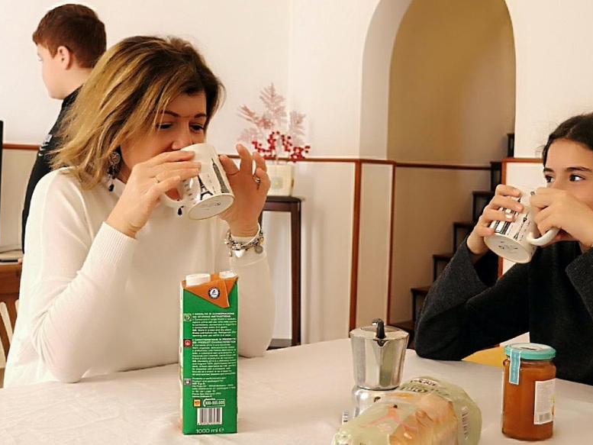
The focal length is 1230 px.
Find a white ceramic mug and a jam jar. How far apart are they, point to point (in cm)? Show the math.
White ceramic mug: at (204, 186), depth ≈ 190.1 cm
Jam jar: at (529, 391), depth ≈ 170.5 cm
Gap in the image plane ≈ 55.3 cm
Depth gap = 190.1 − 170.5 = 19.6 cm
Distance = √(gap in the image plane² + depth gap²) = √(55.3² + 19.6²) = 58.7 cm
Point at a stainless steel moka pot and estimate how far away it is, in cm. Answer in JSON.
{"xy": [376, 362], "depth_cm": 170.4}
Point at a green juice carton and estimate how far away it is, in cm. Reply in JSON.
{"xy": [208, 353], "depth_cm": 166.7}
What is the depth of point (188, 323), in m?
1.653
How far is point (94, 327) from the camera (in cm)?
193.6
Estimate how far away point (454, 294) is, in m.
2.160
